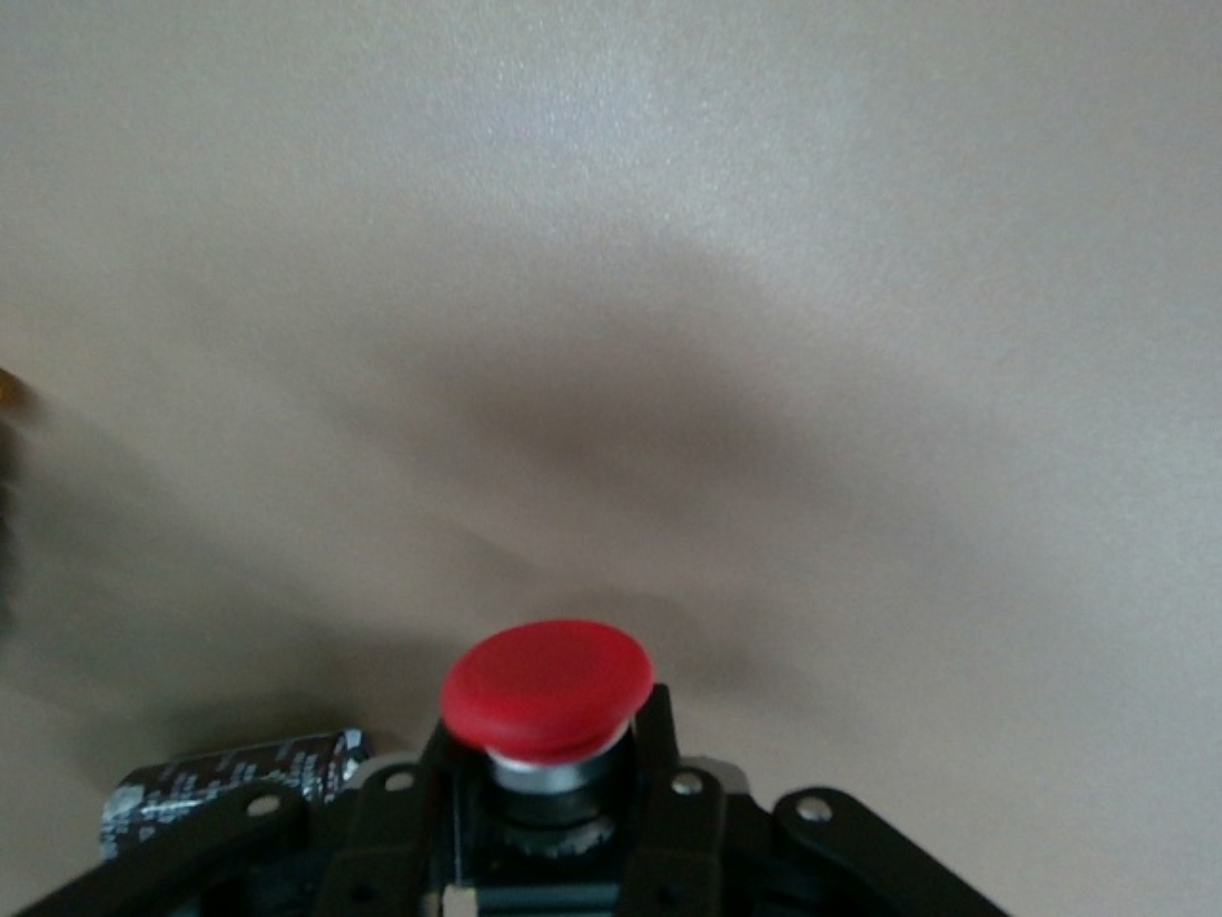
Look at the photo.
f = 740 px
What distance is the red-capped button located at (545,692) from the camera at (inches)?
~5.0 inches
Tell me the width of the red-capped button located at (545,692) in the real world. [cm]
~3.7 centimetres
